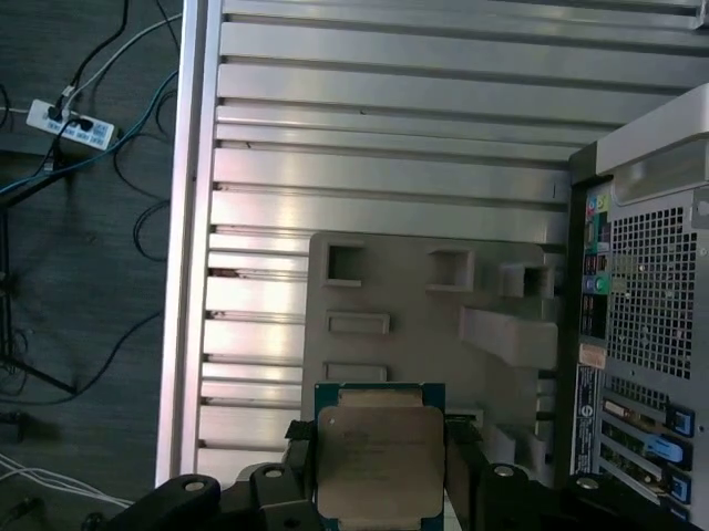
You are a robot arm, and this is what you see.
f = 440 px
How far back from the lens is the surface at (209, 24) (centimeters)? 40.5
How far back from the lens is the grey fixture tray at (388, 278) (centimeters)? 40.1
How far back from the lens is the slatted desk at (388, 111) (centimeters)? 41.3
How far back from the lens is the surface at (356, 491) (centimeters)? 14.1
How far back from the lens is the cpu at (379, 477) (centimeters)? 14.1
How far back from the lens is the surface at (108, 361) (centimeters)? 120.3
